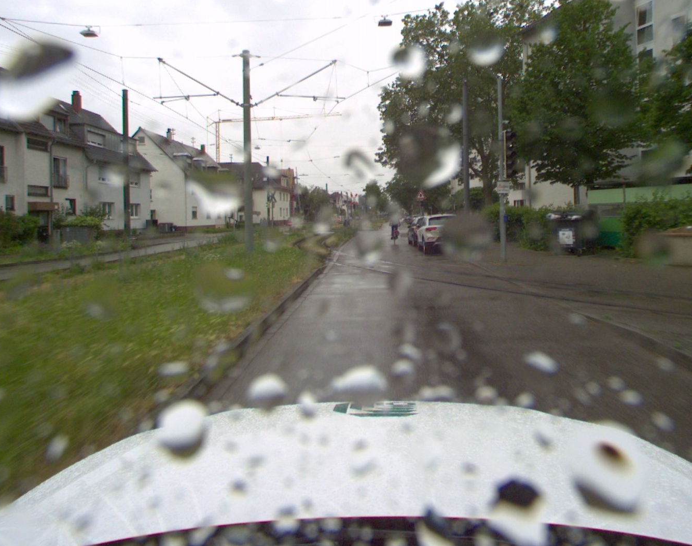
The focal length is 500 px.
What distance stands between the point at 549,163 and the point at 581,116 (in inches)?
87.6

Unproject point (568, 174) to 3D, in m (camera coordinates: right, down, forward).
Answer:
(8.87, -3.85, 19.28)

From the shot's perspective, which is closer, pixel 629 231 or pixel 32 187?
pixel 629 231

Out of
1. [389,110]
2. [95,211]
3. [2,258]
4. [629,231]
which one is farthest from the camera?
[389,110]

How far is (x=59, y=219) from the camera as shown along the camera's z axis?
3296 cm

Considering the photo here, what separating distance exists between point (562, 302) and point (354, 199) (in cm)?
4838

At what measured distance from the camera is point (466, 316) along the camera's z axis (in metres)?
7.47

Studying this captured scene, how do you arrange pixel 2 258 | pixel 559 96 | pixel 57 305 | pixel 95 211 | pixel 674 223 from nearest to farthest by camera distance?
pixel 57 305, pixel 674 223, pixel 559 96, pixel 2 258, pixel 95 211

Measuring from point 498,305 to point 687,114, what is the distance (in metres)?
9.58

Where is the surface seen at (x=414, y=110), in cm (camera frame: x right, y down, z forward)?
(596, -1383, 4155)

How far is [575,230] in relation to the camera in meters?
15.4

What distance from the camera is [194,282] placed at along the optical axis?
8.59m

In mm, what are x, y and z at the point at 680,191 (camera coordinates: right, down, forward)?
(10116, -2427, 14537)

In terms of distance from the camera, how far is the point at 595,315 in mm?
6968

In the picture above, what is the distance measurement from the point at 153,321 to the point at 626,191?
15903 millimetres

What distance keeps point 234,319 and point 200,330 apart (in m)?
0.93

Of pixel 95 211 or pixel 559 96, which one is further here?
pixel 95 211

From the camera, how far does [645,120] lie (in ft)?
53.2

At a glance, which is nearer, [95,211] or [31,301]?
[31,301]

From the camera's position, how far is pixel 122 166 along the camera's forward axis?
3568cm

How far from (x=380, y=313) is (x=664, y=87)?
11.0 meters

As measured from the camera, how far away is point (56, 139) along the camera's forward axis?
108 feet

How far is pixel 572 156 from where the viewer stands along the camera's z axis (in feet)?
60.4
